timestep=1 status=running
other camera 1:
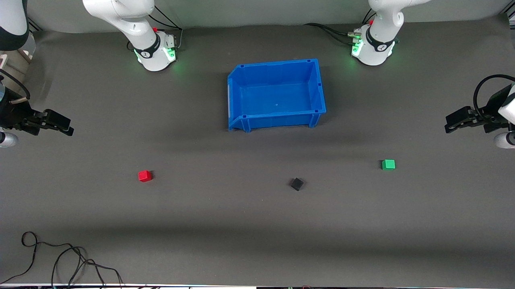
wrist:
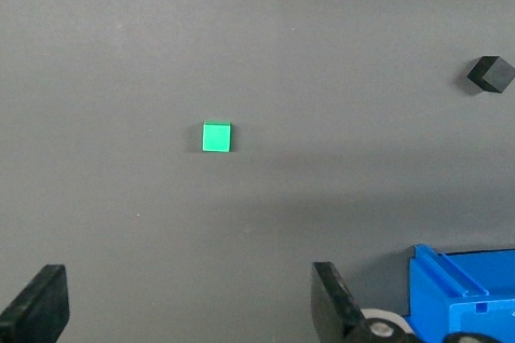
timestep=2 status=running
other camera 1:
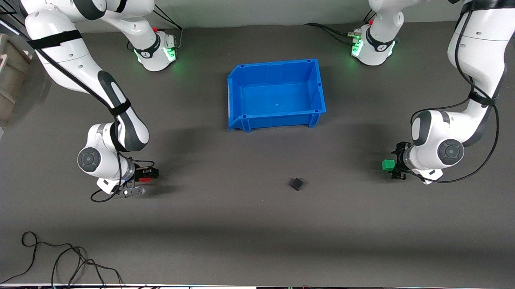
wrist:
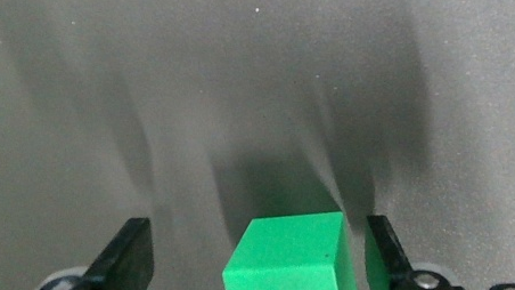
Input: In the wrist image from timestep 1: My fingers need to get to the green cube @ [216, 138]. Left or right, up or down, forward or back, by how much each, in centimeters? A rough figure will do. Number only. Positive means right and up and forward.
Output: [1, 2, 40]
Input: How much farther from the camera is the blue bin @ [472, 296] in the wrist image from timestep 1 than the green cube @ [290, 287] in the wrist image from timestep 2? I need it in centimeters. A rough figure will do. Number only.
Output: 34
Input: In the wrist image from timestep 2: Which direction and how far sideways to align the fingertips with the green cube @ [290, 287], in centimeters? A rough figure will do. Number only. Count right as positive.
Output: 1
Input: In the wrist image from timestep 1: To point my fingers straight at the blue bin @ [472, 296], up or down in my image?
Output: down
